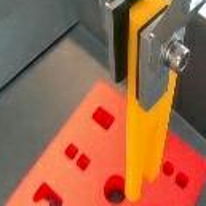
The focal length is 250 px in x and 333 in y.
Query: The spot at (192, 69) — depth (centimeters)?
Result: 44 centimeters
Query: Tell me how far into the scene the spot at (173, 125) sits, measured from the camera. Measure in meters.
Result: 0.48 meters
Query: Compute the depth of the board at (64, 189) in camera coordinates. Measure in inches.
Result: 15 inches
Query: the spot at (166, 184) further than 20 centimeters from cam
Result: yes
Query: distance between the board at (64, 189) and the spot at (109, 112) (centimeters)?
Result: 13 centimeters
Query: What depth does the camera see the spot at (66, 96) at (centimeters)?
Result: 52 centimeters
